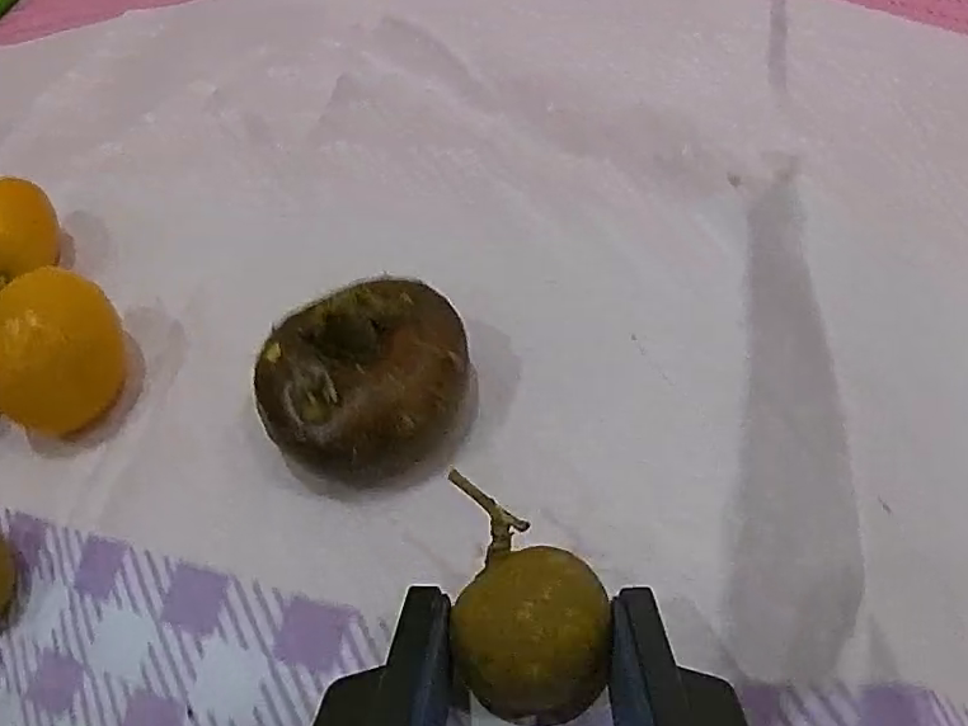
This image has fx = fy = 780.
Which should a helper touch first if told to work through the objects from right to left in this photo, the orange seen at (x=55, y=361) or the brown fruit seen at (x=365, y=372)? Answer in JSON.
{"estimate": "the brown fruit"}
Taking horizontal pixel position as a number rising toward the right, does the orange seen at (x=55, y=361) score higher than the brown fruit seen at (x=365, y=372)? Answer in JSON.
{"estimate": "no"}
